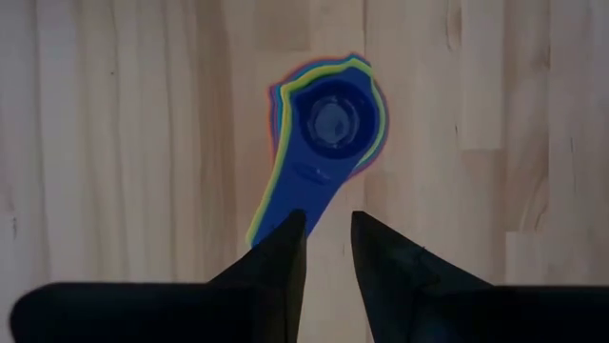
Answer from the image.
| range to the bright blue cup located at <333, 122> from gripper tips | 10.3 cm. |
